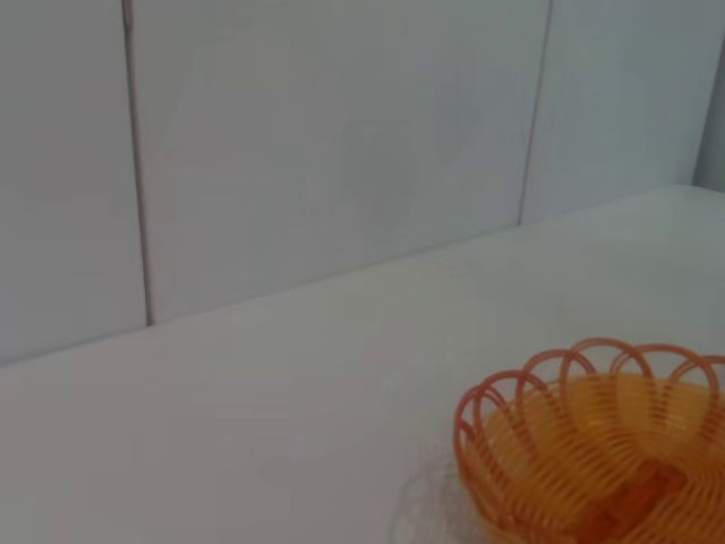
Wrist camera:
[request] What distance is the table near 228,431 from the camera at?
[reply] It's roughly 13.7 inches from the lens.
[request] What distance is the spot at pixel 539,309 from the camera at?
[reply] It's roughly 19.7 inches from the lens.
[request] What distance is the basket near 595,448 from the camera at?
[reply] It's roughly 12.7 inches from the lens.
